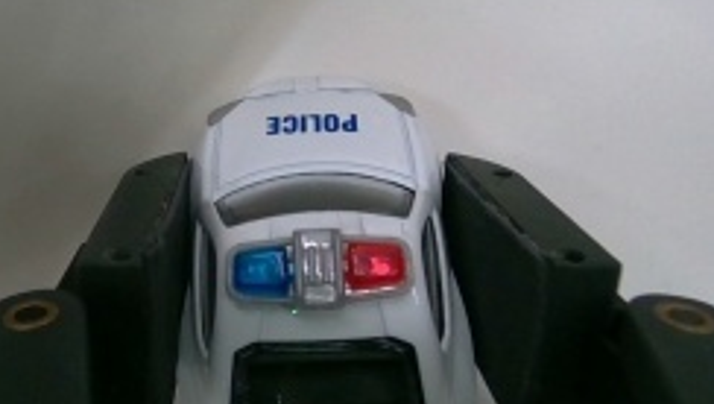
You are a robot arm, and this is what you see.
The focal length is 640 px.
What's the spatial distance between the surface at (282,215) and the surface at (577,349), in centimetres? It comes to 3.9 cm.
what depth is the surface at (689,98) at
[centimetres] The surface at (689,98) sits about 13.0 cm away.
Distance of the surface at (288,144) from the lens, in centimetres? About 8.8 cm.
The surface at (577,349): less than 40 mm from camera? no
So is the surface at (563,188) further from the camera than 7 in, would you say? no
